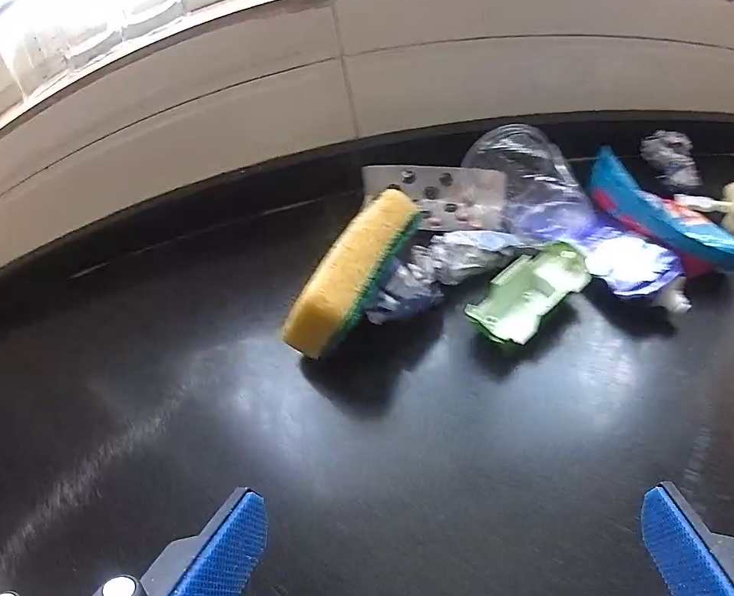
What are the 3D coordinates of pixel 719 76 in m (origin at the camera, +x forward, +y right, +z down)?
(0.320, 0.316, -0.228)

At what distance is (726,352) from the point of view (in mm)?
227

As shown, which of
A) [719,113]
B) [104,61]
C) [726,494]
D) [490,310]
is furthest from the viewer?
[719,113]

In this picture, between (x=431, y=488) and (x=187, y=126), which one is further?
(x=187, y=126)

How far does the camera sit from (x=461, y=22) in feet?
1.01

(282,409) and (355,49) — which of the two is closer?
(282,409)

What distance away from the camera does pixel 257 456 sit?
249 millimetres

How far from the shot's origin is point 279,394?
273 millimetres

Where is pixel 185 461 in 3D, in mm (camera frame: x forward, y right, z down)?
(255, -111, 92)

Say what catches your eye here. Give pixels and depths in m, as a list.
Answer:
- blister pack (448, 198): 0.358 m
- black counter (448, 474): 0.220 m
- green plastic tray (525, 294): 0.262 m
- yellow-green sponge (350, 271): 0.244 m

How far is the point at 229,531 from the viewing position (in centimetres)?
9.3

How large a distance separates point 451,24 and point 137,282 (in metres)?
0.33

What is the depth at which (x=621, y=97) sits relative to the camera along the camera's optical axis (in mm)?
349

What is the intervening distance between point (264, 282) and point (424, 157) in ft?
0.53

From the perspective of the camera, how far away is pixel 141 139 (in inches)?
13.87

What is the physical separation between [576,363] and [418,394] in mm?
92

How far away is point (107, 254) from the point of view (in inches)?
16.23

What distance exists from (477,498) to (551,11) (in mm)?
346
